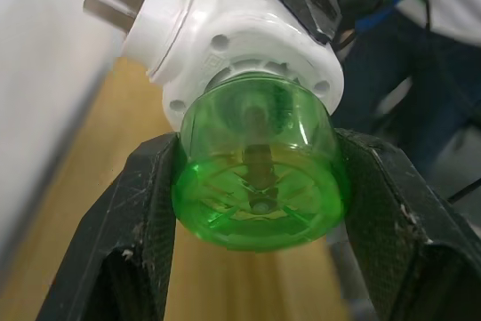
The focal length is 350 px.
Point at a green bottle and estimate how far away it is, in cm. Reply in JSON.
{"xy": [260, 185], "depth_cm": 8.2}
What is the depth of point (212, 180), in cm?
8.1
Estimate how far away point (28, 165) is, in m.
0.371
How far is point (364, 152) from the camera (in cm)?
7.9
